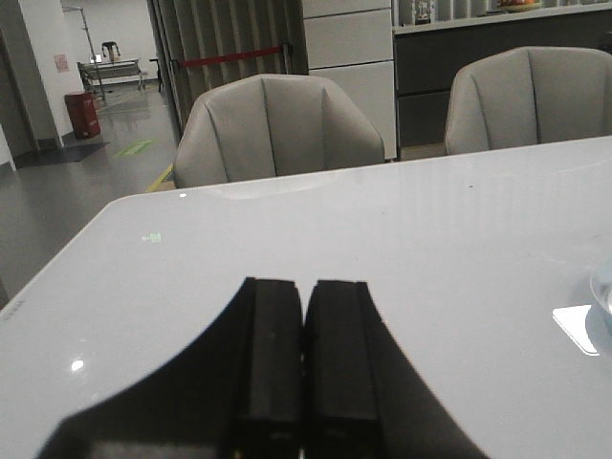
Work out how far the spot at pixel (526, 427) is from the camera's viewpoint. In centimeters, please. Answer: 31 cm
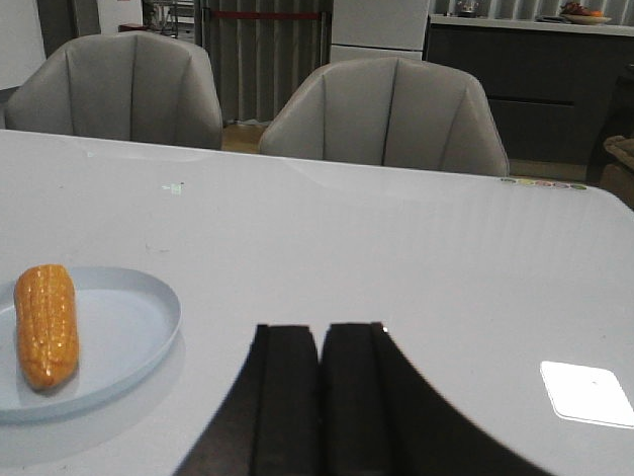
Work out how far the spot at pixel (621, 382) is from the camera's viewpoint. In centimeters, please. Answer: 40 cm
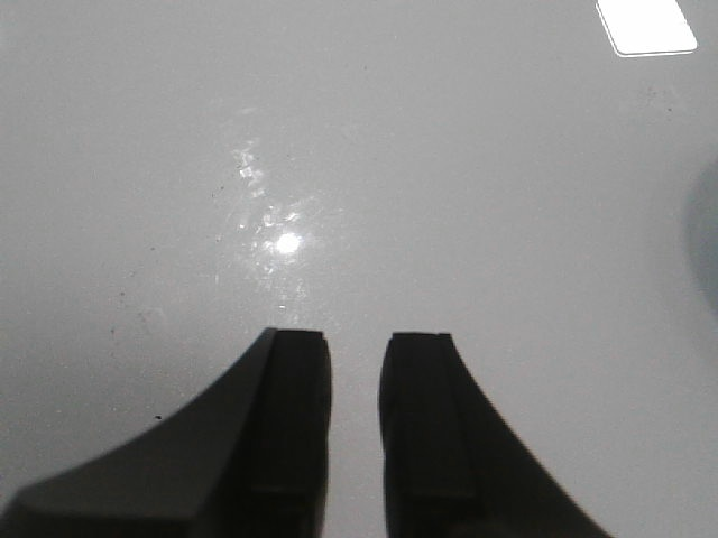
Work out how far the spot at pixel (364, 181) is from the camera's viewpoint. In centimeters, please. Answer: 33 cm
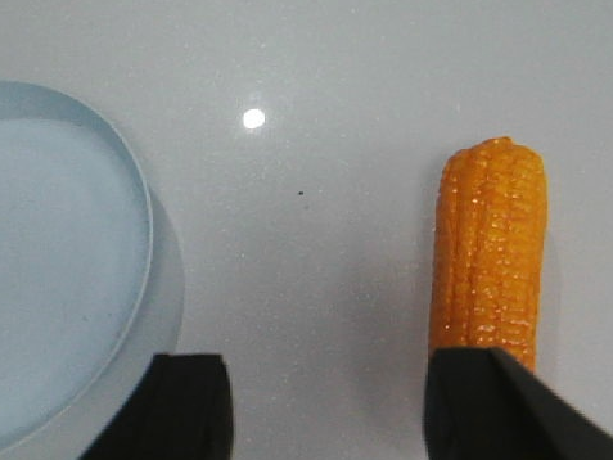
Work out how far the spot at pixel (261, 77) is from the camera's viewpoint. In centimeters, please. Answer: 33 cm
